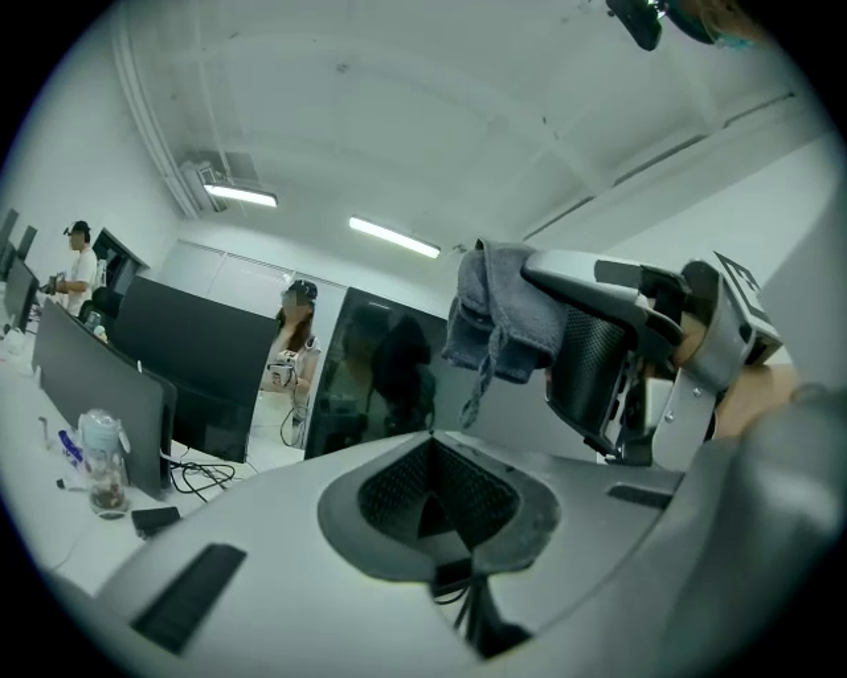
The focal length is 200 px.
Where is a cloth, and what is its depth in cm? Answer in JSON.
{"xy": [510, 311], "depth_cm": 11.5}
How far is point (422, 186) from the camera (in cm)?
233.3
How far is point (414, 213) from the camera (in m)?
2.84
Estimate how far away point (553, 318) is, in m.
0.12
